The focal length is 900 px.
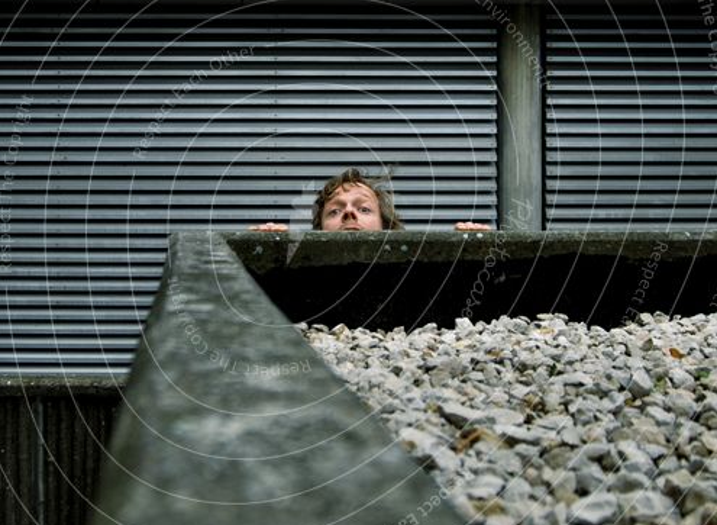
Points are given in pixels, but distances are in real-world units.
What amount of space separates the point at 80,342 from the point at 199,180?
4.77ft

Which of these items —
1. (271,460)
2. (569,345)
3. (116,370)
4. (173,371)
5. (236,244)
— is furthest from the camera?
(116,370)

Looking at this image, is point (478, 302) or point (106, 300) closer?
point (478, 302)

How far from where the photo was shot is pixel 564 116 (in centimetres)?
674

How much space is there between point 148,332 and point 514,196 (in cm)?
546

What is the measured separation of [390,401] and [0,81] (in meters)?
5.70

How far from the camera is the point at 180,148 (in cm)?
653

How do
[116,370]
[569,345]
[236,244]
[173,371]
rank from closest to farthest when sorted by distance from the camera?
[173,371] → [569,345] → [236,244] → [116,370]

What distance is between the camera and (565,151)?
674 cm

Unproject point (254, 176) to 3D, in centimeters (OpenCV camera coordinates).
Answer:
(-77, -63, 657)

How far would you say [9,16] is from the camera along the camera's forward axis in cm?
642

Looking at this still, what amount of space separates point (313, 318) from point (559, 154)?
152 inches

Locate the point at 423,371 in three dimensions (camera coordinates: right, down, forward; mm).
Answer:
(150, 254, 2096)

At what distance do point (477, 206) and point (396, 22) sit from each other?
1.48 meters

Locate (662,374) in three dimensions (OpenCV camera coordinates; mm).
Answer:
(669, 248, 2027)

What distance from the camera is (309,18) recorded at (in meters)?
6.56

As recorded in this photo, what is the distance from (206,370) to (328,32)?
5774 mm

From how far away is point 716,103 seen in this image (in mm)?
6915

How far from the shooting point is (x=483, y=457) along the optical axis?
53.9 inches

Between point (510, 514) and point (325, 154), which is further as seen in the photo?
point (325, 154)

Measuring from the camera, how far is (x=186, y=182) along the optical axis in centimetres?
651

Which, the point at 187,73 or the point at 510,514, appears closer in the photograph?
the point at 510,514

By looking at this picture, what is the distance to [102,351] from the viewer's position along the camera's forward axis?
6.37 m
